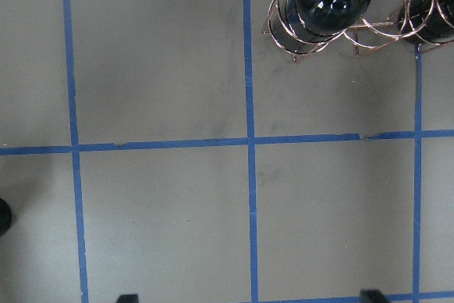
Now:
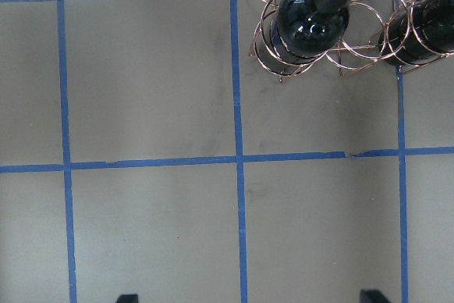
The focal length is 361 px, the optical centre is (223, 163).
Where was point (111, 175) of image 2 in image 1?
[120, 157]
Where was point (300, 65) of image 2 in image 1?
[317, 43]
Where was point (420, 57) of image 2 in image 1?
[442, 35]
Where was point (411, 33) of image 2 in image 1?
[435, 9]
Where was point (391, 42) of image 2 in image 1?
[412, 19]
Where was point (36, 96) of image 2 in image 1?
[42, 75]
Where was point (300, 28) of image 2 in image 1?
[320, 4]
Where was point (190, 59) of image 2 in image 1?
[201, 37]
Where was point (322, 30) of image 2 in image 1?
[343, 6]
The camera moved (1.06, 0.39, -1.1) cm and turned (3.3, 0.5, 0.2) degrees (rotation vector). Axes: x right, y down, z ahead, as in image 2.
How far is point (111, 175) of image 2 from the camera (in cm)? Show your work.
Same point in image 1: (120, 157)
Lens distortion: small
Corrected for the turn = (120, 157) rotated by (-3.3, -0.5, -0.2) degrees = (117, 178)
Disparity in x = 117 - 111 = 6 px, too small to triangulate
Depth: about 51.2 cm
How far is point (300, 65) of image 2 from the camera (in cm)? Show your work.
Same point in image 1: (317, 43)
Lens distortion: small
Corrected for the turn = (317, 43) rotated by (-3.3, -0.5, -0.2) degrees = (312, 66)
Disparity in x = 312 - 300 = 12 px
Pixels from centre = 312 - 223 = 89 px
Depth = (focal length * move right - pixels from centre * move ahead) / disparity = (361 * 1.06 - 89 * (-1.1)) / 12 = (382.66 - (-97.9)) / 12 = 480.56 / 12 = 40.0 cm
